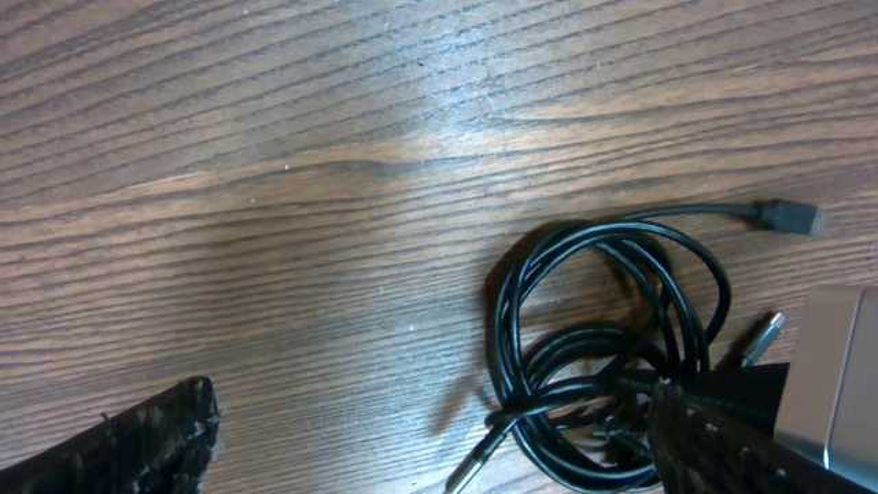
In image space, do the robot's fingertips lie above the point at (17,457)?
Yes.
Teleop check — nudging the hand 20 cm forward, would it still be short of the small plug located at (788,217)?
No.
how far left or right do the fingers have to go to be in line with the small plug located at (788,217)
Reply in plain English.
Seen from the wrist camera, the small plug located at (788,217) is offset from the fingertips by 16.7 cm right.
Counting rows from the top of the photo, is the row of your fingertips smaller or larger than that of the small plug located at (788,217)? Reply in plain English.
The row number is larger for the fingertips.
